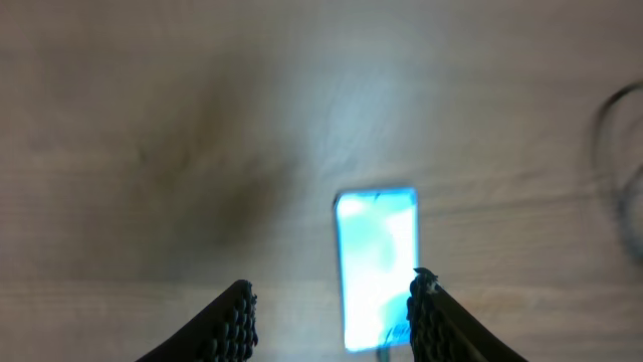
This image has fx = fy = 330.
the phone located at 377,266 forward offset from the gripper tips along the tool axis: 17.0 cm
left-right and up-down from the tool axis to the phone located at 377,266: 5.2 cm to the right, 13.5 cm down
